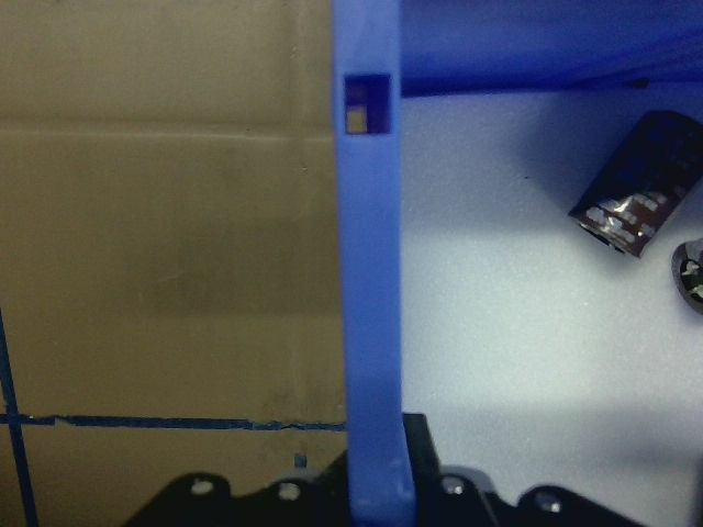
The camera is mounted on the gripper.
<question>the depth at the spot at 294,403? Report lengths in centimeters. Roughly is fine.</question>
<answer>41 cm, roughly.</answer>
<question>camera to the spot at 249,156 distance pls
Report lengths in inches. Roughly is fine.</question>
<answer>Depth: 14 in.</answer>
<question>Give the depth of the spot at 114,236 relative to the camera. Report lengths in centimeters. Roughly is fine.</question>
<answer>About 38 cm.</answer>
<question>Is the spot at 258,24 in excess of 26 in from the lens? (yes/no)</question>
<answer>no</answer>
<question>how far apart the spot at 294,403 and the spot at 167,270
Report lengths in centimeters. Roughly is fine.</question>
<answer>Roughly 15 cm in a straight line.</answer>
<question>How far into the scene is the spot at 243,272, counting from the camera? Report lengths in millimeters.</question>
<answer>Depth: 386 mm.</answer>
